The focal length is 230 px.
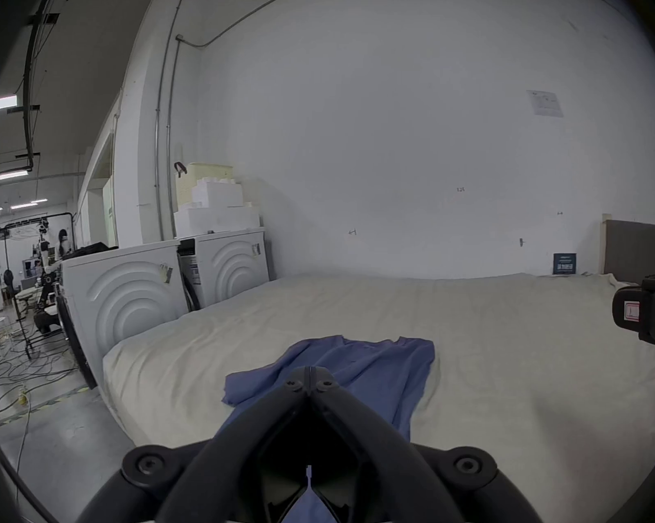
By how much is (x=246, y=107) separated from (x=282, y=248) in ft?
4.019

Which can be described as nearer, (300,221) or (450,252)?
(450,252)

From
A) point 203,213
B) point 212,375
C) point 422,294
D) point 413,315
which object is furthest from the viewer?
point 203,213

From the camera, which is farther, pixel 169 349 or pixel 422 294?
pixel 422 294

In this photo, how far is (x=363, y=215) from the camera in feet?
4.414

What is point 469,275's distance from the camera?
112.9 centimetres

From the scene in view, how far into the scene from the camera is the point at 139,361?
472 millimetres

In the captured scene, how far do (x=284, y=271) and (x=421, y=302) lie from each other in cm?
108.2

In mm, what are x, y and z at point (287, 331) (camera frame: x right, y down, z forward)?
(-121, 214, 681)

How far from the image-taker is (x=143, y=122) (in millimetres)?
1330

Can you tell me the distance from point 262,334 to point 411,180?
3.548 ft

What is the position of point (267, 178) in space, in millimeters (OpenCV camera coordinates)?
(-430, -614, 1594)

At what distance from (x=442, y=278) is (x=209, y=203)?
137.0 centimetres

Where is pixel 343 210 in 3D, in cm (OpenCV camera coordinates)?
(10.2, -31.1, 139.4)

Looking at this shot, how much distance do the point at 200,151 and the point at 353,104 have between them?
1.552 meters

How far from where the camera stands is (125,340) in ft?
1.902

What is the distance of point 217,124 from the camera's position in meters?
1.731

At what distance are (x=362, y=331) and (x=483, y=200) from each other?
3.234 ft

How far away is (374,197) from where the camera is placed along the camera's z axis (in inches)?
51.11

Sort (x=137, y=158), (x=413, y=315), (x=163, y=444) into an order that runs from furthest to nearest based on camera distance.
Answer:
(x=137, y=158) → (x=413, y=315) → (x=163, y=444)

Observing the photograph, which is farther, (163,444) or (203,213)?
(203,213)

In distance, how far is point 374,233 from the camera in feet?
4.389

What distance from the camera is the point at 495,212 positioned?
101.7 cm
